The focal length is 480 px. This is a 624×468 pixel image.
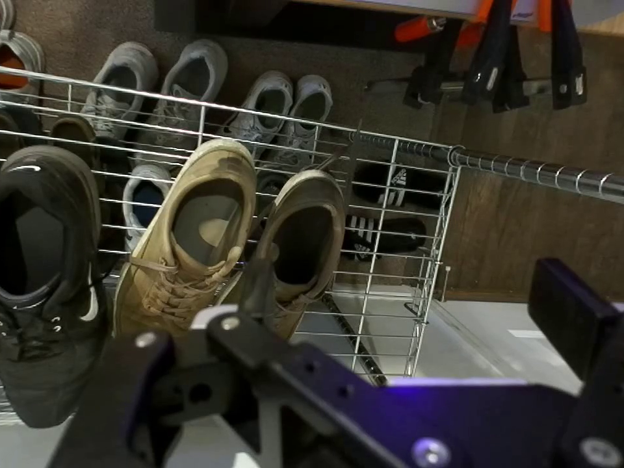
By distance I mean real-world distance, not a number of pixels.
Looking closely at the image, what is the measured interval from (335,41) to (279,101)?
175mm

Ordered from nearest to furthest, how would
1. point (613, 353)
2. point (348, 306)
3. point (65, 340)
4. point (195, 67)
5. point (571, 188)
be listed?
point (613, 353) → point (571, 188) → point (65, 340) → point (195, 67) → point (348, 306)

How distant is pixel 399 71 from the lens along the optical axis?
1.12 m

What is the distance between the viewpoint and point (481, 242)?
1.36m

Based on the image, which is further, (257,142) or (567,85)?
(257,142)

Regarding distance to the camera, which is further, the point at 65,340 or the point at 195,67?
the point at 195,67

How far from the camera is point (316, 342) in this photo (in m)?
0.89

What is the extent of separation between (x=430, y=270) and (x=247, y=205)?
0.31 metres

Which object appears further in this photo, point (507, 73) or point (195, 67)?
point (195, 67)

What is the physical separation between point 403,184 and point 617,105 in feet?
2.38

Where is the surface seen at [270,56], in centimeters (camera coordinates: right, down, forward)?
(-9.2, -38.7, 104.4)

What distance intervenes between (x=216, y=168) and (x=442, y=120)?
89.5cm

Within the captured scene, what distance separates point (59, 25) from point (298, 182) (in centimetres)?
73.0

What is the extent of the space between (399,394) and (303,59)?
3.481 ft

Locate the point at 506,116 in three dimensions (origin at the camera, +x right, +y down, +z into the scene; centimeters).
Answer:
(52.0, -31.4, 127.1)

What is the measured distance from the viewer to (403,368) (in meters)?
0.83

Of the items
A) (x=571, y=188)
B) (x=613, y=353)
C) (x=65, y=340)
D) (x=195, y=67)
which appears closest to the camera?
(x=613, y=353)

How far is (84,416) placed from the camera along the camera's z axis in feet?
0.28

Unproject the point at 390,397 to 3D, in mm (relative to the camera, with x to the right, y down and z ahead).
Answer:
(14, 29, 84)

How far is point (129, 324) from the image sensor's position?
53.5 centimetres

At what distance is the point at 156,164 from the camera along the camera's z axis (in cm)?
92.6

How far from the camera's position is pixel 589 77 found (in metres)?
1.31

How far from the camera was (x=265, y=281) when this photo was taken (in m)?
0.14
